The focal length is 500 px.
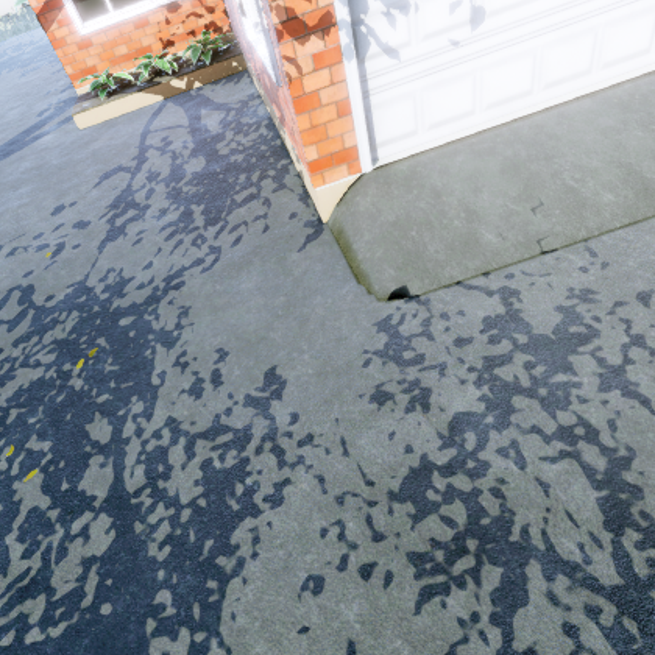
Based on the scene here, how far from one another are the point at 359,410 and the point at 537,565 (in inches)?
47.1

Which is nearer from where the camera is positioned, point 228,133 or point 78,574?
point 78,574

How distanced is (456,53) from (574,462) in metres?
3.13

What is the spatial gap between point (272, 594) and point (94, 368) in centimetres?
233

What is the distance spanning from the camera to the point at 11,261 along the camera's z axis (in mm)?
5340

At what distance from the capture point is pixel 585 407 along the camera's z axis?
276cm

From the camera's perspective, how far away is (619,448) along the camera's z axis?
8.44ft

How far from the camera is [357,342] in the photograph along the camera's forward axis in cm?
342

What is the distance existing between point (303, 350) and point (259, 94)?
518 centimetres

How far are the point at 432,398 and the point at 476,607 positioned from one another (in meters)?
1.13

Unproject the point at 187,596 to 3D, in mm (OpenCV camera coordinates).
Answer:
(-712, 1363, 2418)

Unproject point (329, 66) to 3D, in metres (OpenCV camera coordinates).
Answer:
(0.00, -1.88, 3.71)

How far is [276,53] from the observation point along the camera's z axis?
3.87 m

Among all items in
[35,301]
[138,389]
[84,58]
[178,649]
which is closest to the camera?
[178,649]

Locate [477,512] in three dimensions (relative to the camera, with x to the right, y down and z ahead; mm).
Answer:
(721, 907, 2468)

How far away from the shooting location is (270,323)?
3735 millimetres

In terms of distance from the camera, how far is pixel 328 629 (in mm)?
2209

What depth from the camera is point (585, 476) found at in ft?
8.21

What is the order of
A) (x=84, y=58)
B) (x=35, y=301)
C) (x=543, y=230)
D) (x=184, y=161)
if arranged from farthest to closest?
(x=84, y=58) > (x=184, y=161) > (x=35, y=301) > (x=543, y=230)

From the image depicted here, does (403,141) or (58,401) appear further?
(403,141)

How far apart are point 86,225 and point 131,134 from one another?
2.42m

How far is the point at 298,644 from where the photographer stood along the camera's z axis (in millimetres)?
2184
